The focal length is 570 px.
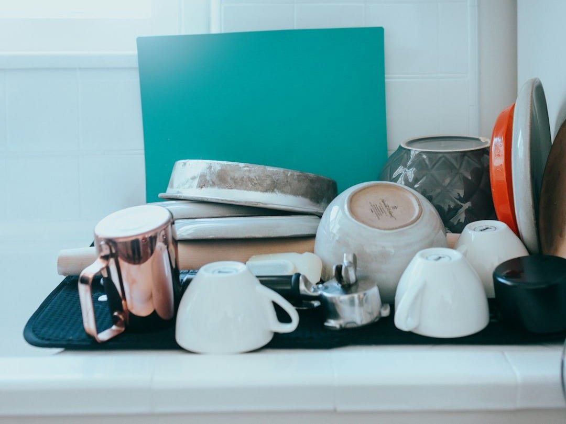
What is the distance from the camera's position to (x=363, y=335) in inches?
24.2

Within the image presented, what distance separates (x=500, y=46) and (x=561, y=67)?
0.88 ft

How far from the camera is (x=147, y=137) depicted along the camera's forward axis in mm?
1128

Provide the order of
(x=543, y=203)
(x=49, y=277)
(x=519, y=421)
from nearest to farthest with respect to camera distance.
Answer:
(x=519, y=421), (x=543, y=203), (x=49, y=277)

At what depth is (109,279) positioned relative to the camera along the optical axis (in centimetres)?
60

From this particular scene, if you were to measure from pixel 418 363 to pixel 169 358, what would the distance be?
0.25 meters

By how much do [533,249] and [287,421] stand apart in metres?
0.40

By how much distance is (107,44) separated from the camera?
121 centimetres

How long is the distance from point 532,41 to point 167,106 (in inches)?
26.9

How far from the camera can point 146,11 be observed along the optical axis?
124cm

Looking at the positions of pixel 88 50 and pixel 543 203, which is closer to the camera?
pixel 543 203

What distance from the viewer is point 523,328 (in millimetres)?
605

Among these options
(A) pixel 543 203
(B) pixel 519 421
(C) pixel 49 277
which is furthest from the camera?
(C) pixel 49 277

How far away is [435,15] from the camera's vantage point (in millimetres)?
1122

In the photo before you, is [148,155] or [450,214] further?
[148,155]

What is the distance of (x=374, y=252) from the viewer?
680mm

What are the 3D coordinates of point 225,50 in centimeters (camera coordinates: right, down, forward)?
(-11, -32, 111)

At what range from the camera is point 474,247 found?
701 millimetres

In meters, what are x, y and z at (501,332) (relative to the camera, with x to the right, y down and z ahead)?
(0.23, 0.13, 0.61)

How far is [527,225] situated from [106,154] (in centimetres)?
81

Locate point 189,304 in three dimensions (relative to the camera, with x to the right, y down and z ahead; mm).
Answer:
(-96, 96, 585)

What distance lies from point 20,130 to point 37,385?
76 cm

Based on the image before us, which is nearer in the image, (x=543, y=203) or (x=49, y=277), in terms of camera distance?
(x=543, y=203)
